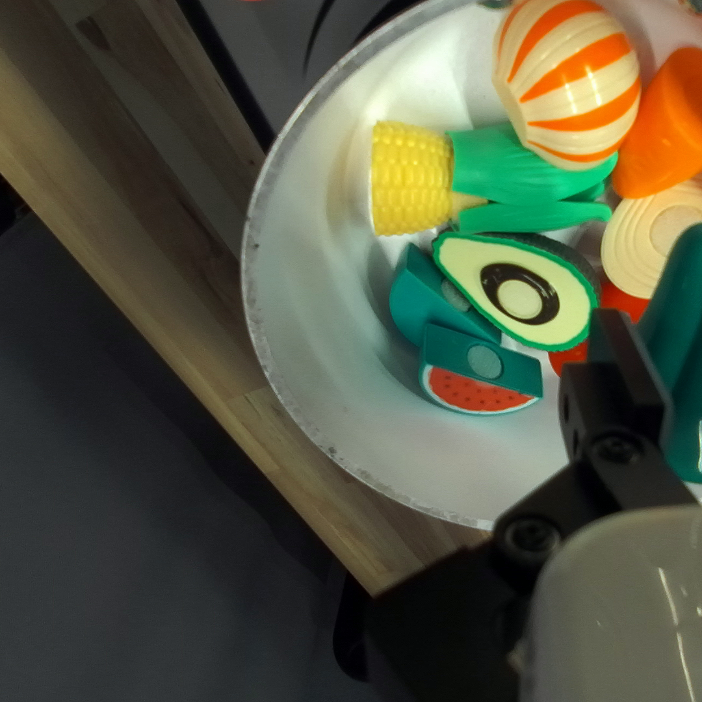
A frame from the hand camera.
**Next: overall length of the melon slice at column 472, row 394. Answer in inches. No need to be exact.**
2 inches

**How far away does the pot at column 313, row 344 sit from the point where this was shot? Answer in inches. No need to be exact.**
9 inches

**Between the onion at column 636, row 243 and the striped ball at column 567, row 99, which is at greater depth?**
the onion

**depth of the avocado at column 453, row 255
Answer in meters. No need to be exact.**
0.25 meters

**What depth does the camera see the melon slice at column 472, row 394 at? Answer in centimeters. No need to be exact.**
28 centimeters

